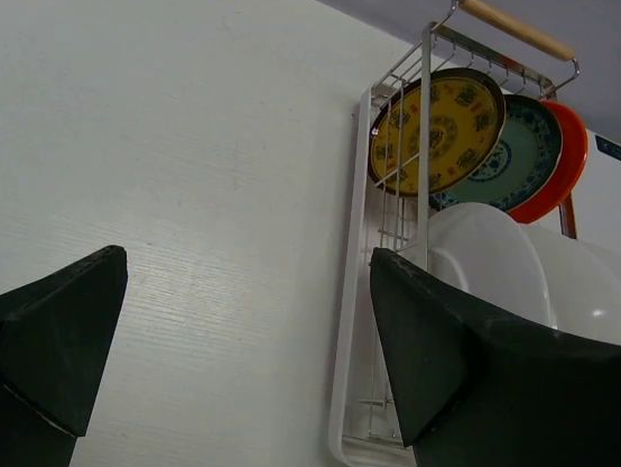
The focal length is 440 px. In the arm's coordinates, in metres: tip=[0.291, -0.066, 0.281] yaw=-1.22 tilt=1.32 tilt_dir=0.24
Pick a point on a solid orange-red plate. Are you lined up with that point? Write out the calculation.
Solid orange-red plate: pixel (575, 147)
Where the gripper would land, going straight down: (135, 341)
Offset right in the image ≈ 0.364 m
Offset up in the image ≈ 0.176 m
Image right, in the arm's axes = (cos(yaw), sin(yaw)) = (cos(-1.22), sin(-1.22)) = (0.344, -0.939)
Image up, in the arm's axes = (-sin(yaw), cos(yaw)) = (0.939, 0.344)
Move = offset right × image right + offset up × image up = 0.364 × (0.344, -0.939) + 0.176 × (0.939, 0.344) = (0.290, -0.281) m
Goal = tip + move = (0.291, -0.066) + (0.290, -0.281) = (0.581, -0.347) m
Distance to move = √(0.290² + (-0.281)²) = 0.404 m
Lined up (within 0.02 m)? 0.404 ≥ 0.02, so no
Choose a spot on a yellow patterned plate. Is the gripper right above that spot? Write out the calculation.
Yellow patterned plate: pixel (467, 112)
Where the gripper would land, going straight down: (135, 341)
Offset right in the image ≈ 0.278 m
Offset up in the image ≈ 0.218 m
Image right, in the arm's axes = (cos(yaw), sin(yaw)) = (cos(-1.22), sin(-1.22)) = (0.344, -0.939)
Image up, in the arm's axes = (-sin(yaw), cos(yaw)) = (0.939, 0.344)
Move = offset right × image right + offset up × image up = 0.278 × (0.344, -0.939) + 0.218 × (0.939, 0.344) = (0.300, -0.186) m
Goal = tip + move = (0.291, -0.066) + (0.300, -0.186) = (0.591, -0.252) m
Distance to move = √(0.300² + (-0.186)²) = 0.353 m
Lined up (within 0.02 m)? 0.353 ≥ 0.02, so no
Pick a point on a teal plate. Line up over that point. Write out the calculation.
Teal plate: pixel (522, 161)
Where the gripper would land, going straight down: (135, 341)
Offset right in the image ≈ 0.348 m
Offset up in the image ≈ 0.180 m
Image right, in the arm's axes = (cos(yaw), sin(yaw)) = (cos(-1.22), sin(-1.22)) = (0.344, -0.939)
Image up, in the arm's axes = (-sin(yaw), cos(yaw)) = (0.939, 0.344)
Move = offset right × image right + offset up × image up = 0.348 × (0.344, -0.939) + 0.180 × (0.939, 0.344) = (0.289, -0.265) m
Goal = tip + move = (0.291, -0.066) + (0.289, -0.265) = (0.580, -0.331) m
Distance to move = √(0.289² + (-0.265)²) = 0.392 m
Already lined up (within 0.02 m)? 0.392 ≥ 0.02, so no
